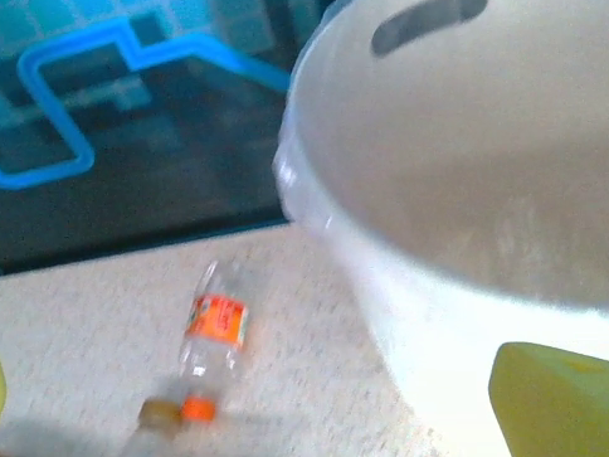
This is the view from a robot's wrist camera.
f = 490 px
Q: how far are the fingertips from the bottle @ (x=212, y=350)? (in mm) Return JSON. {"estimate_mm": 395}
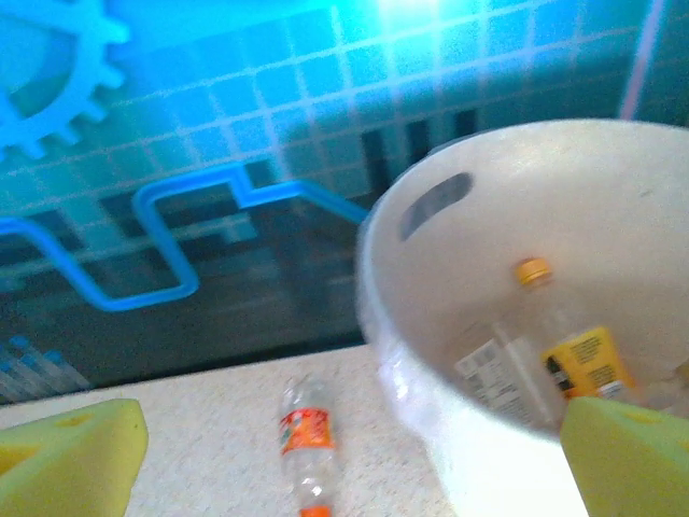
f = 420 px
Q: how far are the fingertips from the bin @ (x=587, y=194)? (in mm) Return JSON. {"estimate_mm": 340}
